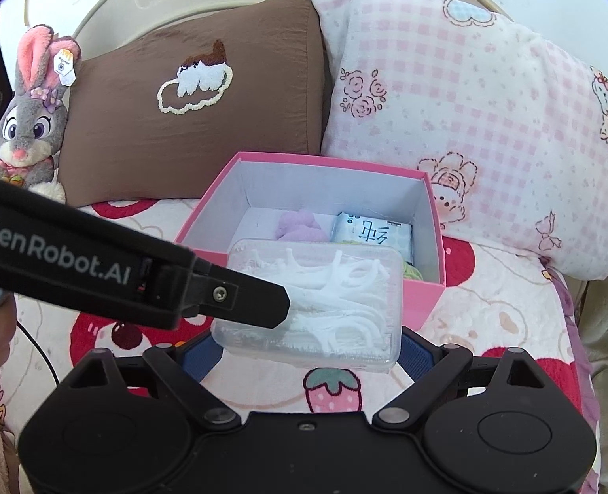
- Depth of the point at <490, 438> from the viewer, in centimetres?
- roughly 4.0 centimetres
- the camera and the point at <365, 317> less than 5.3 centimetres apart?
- no
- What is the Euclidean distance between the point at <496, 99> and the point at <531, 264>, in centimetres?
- roughly 28.6 centimetres
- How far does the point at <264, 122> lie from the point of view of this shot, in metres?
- roughly 0.415 metres
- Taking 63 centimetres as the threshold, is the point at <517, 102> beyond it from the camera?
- no
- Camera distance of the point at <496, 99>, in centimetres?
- roughly 31.2 centimetres
